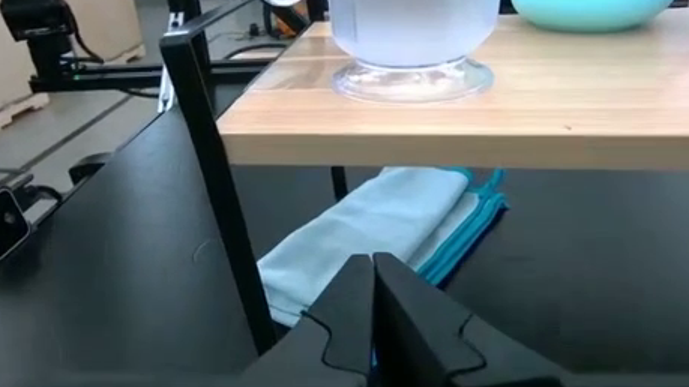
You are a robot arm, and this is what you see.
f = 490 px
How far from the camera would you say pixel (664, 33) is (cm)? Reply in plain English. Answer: That's 25.4 cm.
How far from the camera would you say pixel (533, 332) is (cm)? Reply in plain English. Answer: That's 28.8 cm.
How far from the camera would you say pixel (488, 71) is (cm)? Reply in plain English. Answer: That's 20.9 cm.
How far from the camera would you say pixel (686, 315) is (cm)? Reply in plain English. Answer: That's 29.6 cm.
